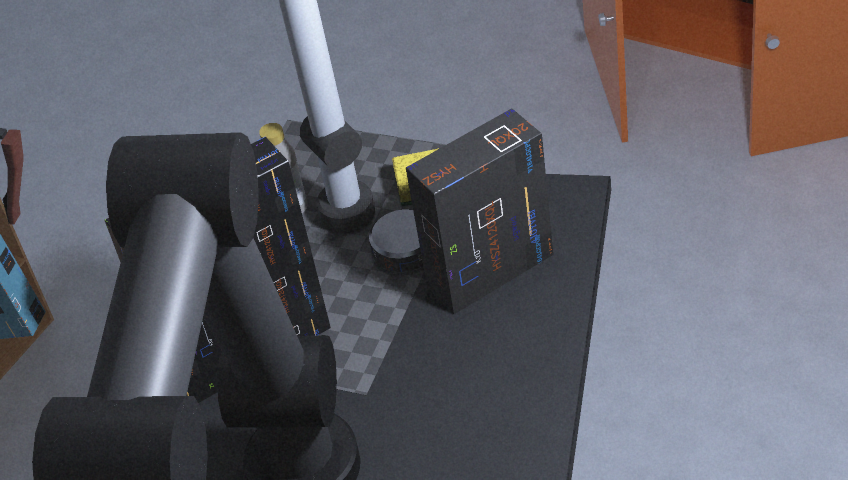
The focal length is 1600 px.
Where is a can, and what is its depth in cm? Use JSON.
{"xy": [396, 242], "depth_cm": 200.9}
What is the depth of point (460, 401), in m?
1.867
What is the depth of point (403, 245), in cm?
200.4
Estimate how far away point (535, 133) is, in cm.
186.1
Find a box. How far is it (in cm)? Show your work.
Position in the image: (481, 209)
Edge pixels: (420, 245), (545, 176)
Size in pixels = sqrt((545 - 420)^2 + (245 - 176)^2) = 143 px
True size: about 17.1 cm
Depth = focal length * true size / size in pixels = 1600 * 17.1 / 143 = 191.3 cm
